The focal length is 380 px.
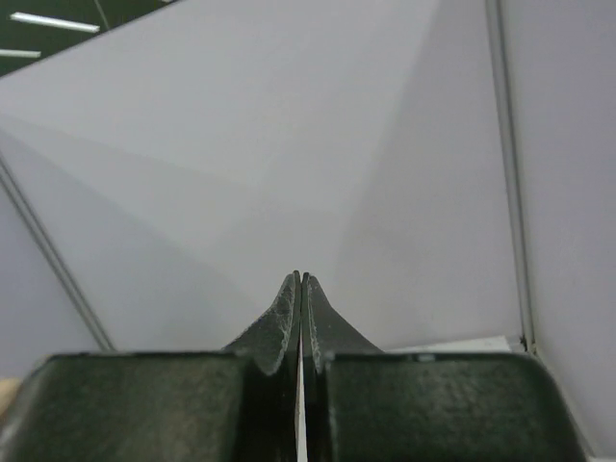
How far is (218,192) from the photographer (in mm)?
917

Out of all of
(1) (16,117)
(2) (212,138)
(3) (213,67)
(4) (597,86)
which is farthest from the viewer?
(1) (16,117)

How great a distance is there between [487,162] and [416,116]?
0.592ft

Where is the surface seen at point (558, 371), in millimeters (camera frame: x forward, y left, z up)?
(756, -513, -283)

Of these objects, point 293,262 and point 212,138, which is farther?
point 293,262

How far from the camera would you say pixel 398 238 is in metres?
0.889

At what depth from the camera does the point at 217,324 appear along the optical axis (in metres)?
1.073

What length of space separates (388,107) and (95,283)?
3.064ft

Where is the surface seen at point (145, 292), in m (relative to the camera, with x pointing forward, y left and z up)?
(1.069, 0.458, -0.172)

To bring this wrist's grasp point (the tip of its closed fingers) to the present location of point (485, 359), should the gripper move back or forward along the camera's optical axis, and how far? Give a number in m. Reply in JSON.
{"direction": "back", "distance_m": 0.115}

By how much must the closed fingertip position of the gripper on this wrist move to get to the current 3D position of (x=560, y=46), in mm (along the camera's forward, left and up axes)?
(368, -355, 278)

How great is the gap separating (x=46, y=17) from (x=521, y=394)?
4.378 feet

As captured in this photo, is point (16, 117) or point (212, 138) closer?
point (212, 138)

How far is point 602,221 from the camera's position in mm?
490

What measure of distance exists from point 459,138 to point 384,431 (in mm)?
844

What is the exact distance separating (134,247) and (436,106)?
832 millimetres

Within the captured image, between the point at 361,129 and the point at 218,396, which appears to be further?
the point at 361,129

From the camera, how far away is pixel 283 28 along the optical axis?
756 millimetres

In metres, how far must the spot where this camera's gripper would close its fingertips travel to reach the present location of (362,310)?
0.862

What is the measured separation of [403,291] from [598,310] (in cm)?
44.1

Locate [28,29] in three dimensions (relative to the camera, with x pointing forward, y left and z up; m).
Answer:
(1.015, 0.757, 0.551)

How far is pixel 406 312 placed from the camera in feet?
3.149

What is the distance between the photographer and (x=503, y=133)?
2.489 feet

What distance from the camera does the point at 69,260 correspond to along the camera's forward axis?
1.068 metres

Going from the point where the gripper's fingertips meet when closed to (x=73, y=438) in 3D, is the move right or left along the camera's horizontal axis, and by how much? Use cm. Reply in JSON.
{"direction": "left", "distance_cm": 1.7}

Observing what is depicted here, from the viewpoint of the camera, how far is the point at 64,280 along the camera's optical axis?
1088mm

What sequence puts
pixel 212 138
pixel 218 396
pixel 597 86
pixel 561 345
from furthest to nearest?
1. pixel 212 138
2. pixel 561 345
3. pixel 597 86
4. pixel 218 396
